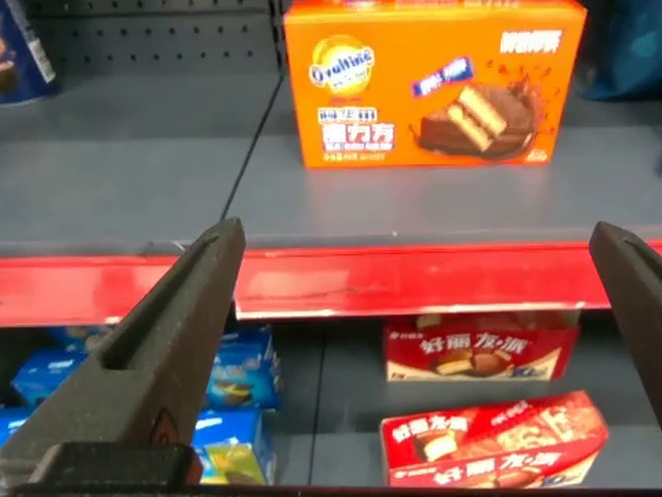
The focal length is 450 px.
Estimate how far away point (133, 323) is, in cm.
8.2
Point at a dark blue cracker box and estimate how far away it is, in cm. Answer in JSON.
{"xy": [51, 365], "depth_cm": 54.9}
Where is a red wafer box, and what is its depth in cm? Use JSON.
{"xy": [523, 443], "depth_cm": 49.1}
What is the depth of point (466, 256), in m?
0.267
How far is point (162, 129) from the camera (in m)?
0.390
